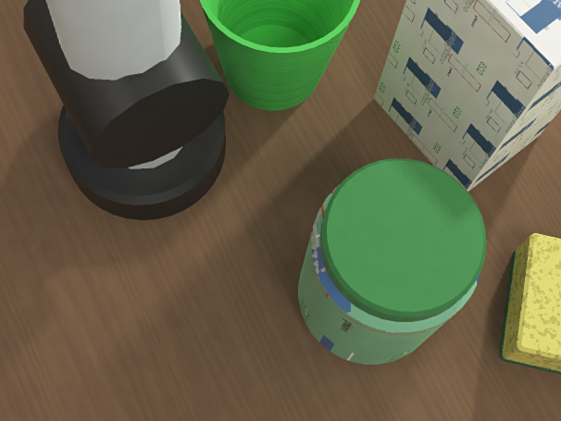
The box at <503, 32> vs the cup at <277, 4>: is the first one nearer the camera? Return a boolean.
True
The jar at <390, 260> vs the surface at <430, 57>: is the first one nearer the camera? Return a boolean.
True
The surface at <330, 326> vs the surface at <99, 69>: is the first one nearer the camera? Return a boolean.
False
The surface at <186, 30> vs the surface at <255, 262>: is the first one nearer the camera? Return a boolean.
True
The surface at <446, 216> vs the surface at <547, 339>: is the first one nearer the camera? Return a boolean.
True
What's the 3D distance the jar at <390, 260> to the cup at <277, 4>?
Roughly 8.6 inches.
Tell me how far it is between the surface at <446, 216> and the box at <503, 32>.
Roughly 3.4 inches.
